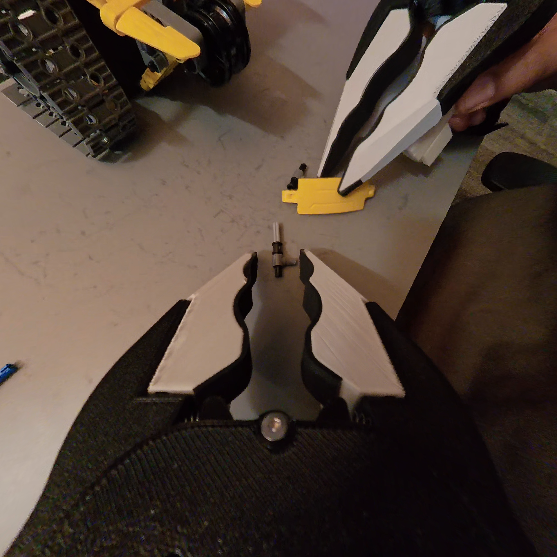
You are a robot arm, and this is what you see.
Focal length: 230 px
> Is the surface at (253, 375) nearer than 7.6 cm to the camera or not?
No.
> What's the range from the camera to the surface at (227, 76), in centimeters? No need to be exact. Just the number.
13
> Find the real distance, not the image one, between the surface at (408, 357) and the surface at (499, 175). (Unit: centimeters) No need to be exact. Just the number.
41
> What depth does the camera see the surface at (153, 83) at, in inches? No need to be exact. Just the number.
6
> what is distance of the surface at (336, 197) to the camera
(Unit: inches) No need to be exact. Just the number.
7
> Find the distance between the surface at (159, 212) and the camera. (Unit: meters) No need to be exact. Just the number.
0.16
